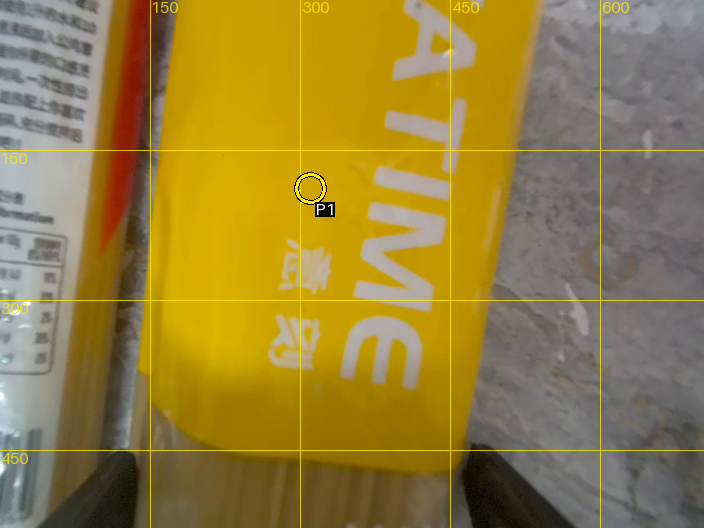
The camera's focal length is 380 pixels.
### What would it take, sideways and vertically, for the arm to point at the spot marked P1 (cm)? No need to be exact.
right 0 centimetres / up 7 centimetres

